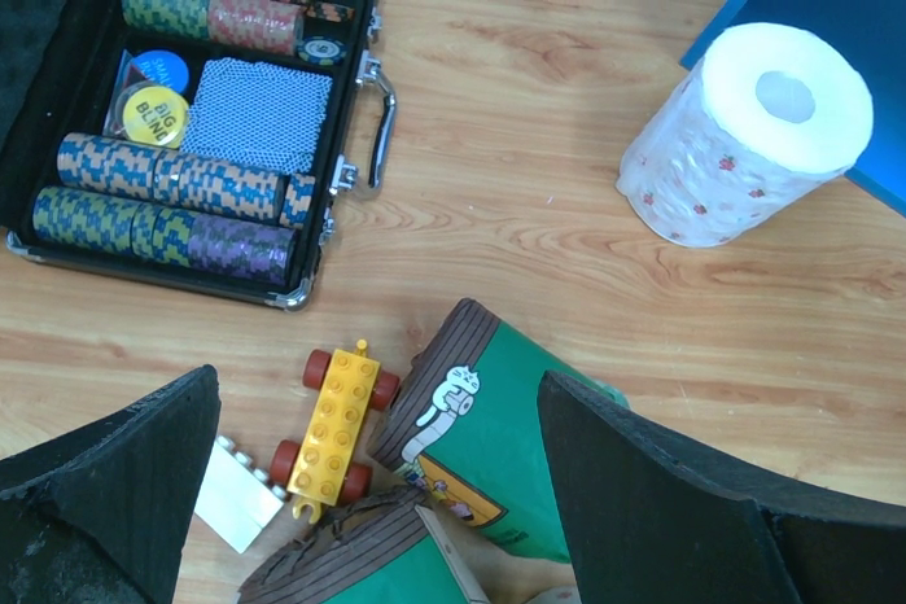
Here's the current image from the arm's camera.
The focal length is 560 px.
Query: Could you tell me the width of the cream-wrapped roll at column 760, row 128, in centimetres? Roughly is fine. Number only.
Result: 10
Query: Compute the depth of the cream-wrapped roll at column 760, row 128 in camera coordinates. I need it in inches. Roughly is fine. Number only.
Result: 13
